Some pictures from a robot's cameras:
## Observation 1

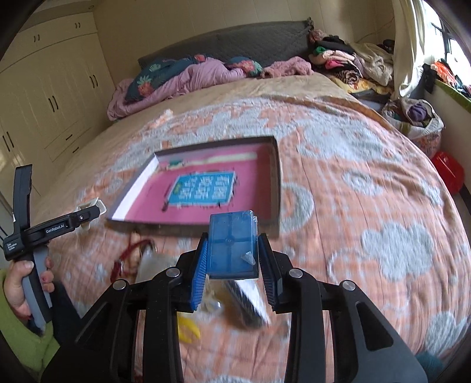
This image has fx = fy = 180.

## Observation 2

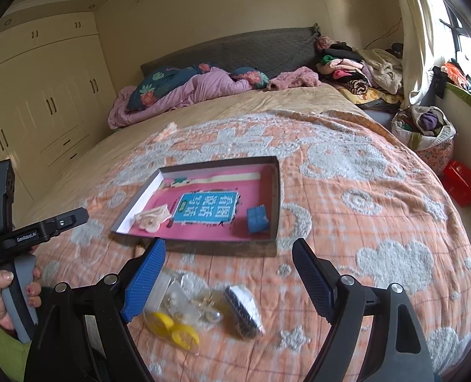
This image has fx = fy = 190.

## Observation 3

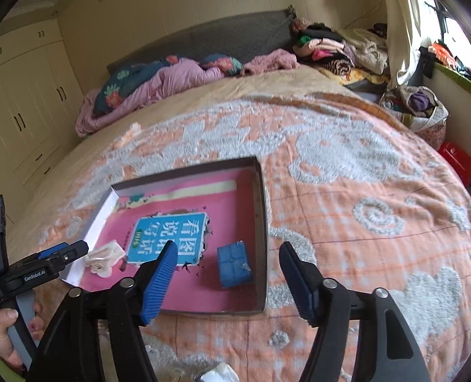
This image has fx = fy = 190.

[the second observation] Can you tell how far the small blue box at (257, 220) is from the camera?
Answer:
I'd estimate 11.0 inches.
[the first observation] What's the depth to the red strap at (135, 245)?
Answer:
That's 8.9 inches.
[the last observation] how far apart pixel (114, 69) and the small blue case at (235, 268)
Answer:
99.7 inches
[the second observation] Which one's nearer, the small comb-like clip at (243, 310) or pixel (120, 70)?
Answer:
The small comb-like clip at (243, 310) is the nearer one.
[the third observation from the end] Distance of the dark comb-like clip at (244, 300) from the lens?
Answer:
Around 6.3 inches.
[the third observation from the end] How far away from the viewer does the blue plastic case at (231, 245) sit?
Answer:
I'd say 4.1 inches.
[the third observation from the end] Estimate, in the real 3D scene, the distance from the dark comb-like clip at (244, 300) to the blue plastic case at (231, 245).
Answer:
Looks like 3.9 inches.
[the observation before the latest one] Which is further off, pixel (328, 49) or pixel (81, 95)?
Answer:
Pixel (81, 95), I'd say.
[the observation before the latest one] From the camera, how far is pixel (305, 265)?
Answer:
That's 3.8 inches.
